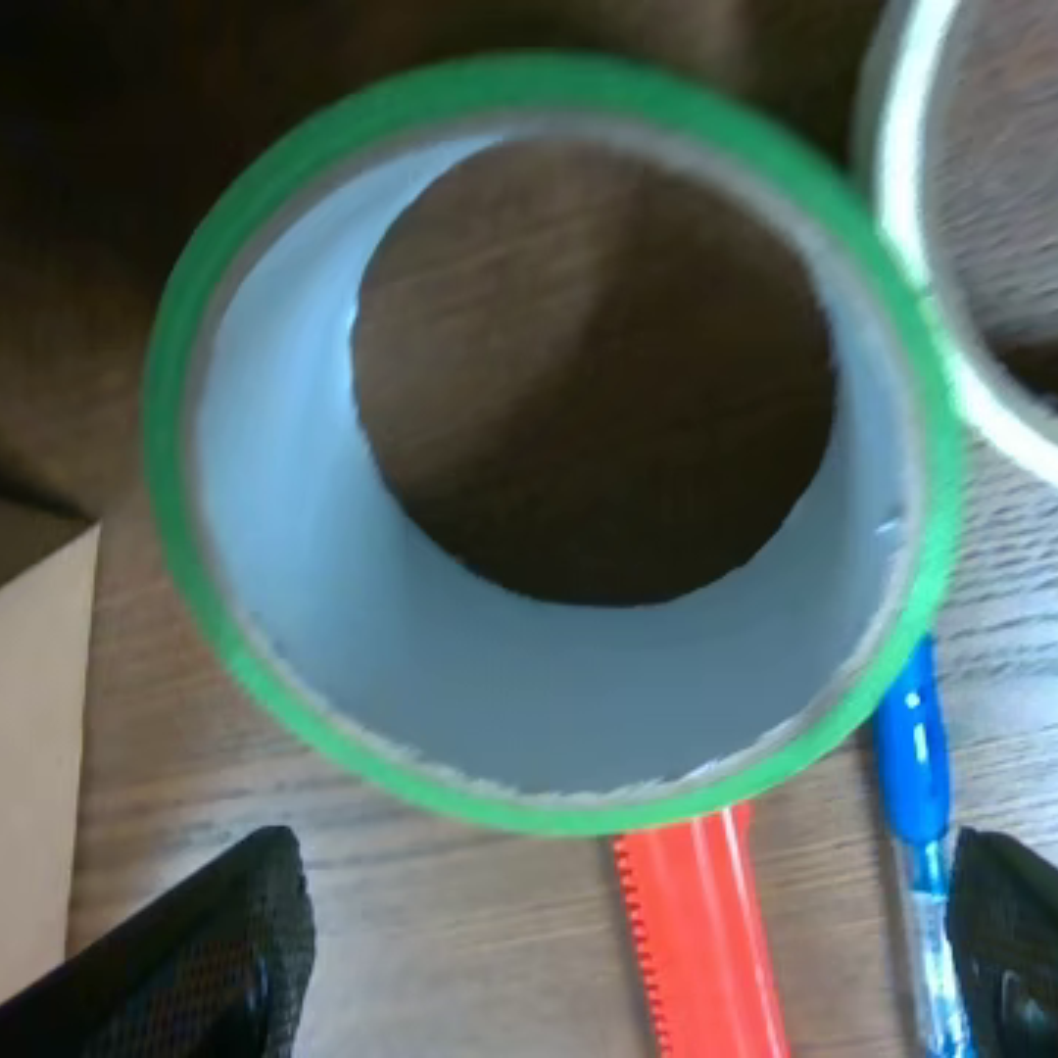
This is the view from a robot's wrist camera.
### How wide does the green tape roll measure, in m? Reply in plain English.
I'd say 0.086 meters.

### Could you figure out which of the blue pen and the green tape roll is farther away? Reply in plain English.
The blue pen is further.

